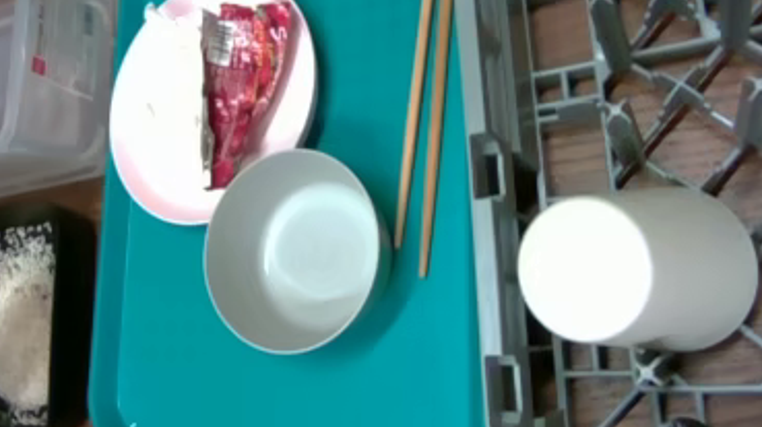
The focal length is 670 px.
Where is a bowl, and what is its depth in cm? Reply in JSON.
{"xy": [296, 252], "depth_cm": 43.7}
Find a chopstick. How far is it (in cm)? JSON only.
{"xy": [411, 130], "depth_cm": 41.1}
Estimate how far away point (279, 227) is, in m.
0.442
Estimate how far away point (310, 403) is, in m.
0.421
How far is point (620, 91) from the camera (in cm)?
35.9
